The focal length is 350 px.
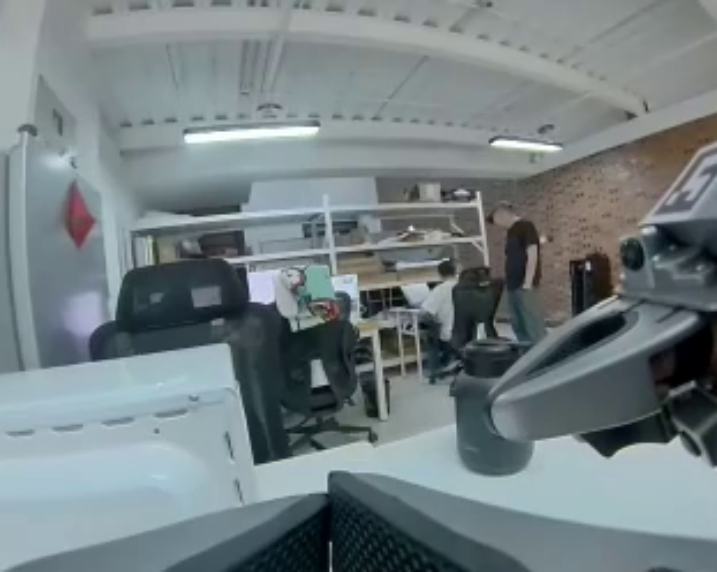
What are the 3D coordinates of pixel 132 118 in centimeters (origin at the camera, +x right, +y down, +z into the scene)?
(-205.3, -158.7, 266.9)

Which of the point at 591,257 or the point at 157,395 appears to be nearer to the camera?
the point at 157,395

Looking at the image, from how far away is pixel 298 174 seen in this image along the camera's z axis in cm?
384.8

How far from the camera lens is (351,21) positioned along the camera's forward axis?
2.104 meters

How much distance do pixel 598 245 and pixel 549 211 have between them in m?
0.892

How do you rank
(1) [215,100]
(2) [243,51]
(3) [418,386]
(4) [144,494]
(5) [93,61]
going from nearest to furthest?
(4) [144,494] < (5) [93,61] < (2) [243,51] < (1) [215,100] < (3) [418,386]

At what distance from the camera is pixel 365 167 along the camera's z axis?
403.9cm

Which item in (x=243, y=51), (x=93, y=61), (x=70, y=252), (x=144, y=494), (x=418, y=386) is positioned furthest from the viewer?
(x=418, y=386)

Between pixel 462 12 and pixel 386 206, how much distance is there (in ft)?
6.626

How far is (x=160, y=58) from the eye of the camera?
2029mm

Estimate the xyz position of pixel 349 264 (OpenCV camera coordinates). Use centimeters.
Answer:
(-9.4, -23.2, 361.8)

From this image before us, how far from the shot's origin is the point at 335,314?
1.839 metres

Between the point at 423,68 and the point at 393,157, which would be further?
the point at 393,157

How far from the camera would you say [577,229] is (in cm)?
465.7

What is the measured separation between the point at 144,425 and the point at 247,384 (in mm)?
687

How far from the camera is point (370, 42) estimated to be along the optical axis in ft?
7.268

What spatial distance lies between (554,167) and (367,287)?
356.0cm

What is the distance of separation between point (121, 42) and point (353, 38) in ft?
4.964

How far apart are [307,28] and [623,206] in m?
4.503

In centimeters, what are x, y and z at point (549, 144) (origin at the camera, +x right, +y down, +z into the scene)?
(266.3, -197.4, 439.2)

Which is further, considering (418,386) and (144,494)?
(418,386)

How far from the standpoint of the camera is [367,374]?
117.72 inches

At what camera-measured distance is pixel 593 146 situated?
14.189 feet
